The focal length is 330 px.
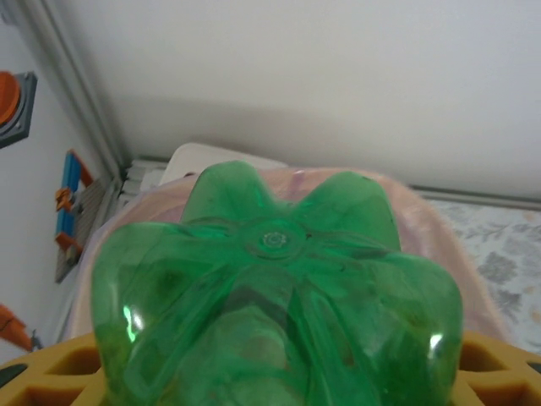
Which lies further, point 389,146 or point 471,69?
point 389,146

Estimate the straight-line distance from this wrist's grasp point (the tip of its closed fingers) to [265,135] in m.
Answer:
0.53

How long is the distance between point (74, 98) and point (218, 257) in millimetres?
512

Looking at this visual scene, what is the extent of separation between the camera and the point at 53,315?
0.49m

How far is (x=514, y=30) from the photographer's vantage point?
404 millimetres

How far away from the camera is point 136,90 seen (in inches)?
21.04

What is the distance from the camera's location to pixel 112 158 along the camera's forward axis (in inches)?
23.44

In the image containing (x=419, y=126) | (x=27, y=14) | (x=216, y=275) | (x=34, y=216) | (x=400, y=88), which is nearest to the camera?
(x=216, y=275)

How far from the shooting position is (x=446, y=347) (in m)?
0.06

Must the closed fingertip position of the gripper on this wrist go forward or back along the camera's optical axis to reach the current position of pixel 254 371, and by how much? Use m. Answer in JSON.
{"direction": "back", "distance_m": 0.040}

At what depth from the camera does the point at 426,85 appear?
0.48m

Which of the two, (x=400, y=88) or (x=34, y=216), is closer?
(x=34, y=216)

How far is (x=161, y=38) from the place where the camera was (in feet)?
1.49

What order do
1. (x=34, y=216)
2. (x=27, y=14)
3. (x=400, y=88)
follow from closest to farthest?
(x=27, y=14) < (x=34, y=216) < (x=400, y=88)

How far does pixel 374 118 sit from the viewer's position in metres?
0.54

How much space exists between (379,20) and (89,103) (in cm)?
42.6

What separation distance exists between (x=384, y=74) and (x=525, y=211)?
411 millimetres

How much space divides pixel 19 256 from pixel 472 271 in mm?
484

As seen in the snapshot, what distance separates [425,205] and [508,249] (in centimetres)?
45.4

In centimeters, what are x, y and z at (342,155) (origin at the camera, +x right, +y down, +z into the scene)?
(14.1, -8.9, 61.7)

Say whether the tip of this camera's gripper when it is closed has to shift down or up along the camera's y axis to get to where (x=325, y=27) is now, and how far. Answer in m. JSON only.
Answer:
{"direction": "up", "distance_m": 0.259}

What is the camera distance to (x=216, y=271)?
0.220ft

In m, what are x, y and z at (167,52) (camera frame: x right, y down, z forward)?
(-0.142, -0.215, 0.473)

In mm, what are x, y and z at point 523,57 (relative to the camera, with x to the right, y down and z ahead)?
(335, -189, 431)

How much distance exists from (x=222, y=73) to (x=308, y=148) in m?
0.21

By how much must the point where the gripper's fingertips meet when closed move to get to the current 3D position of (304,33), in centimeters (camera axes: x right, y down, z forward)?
(4.7, -25.6, 33.7)

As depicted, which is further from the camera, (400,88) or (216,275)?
(400,88)
